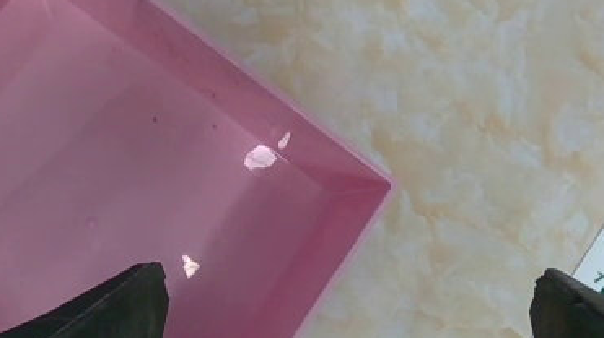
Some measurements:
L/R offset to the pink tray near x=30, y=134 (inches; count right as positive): -5.1
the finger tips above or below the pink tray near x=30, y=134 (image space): below
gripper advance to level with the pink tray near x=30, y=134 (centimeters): 10.7
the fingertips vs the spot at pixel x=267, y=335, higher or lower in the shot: higher
